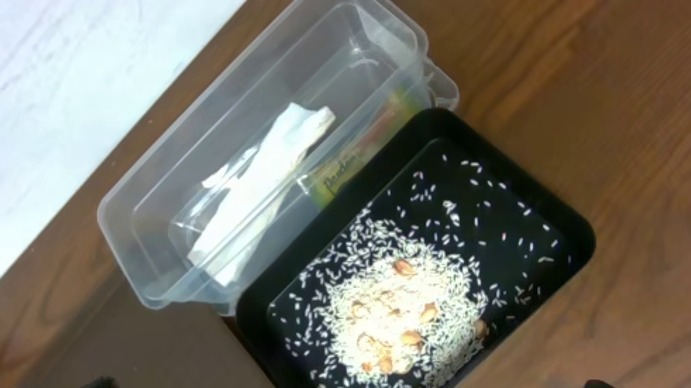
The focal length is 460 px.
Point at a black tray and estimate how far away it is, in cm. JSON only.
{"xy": [437, 143], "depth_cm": 42.7}
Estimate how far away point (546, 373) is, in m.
0.359
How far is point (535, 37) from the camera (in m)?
0.416
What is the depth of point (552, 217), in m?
0.373
